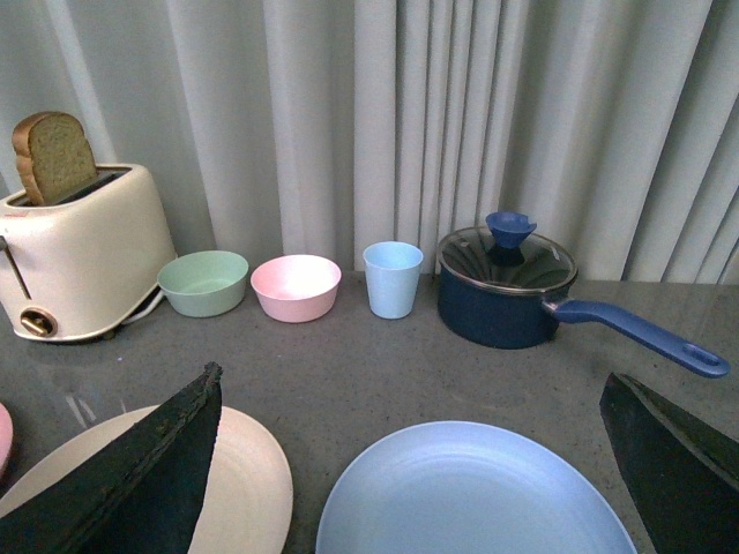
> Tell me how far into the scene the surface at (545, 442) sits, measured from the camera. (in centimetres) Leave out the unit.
43.4
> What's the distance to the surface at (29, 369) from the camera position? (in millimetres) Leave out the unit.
511
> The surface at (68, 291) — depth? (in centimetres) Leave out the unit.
50.3
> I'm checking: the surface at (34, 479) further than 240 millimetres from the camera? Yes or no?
yes
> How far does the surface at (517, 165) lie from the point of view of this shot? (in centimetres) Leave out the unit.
64.3
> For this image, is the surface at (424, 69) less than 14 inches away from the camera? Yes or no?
no
